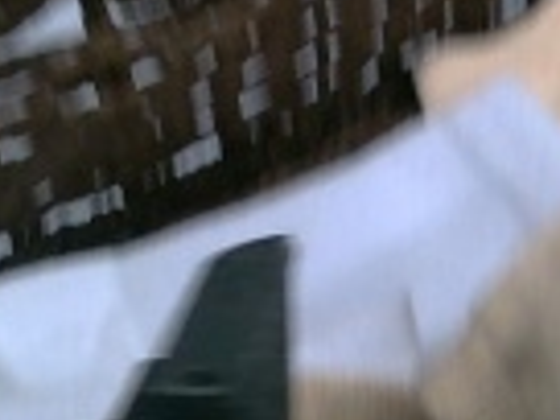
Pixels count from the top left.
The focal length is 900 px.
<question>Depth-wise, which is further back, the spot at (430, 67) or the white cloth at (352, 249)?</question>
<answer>The spot at (430, 67)</answer>
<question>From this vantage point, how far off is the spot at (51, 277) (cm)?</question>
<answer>19.1cm</answer>
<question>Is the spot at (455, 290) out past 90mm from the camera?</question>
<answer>Yes</answer>
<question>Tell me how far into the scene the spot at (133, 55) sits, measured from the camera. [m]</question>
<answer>0.182m</answer>
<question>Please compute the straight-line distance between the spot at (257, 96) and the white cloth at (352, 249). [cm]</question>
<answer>4.4cm</answer>
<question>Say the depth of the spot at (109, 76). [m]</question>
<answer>0.182m</answer>
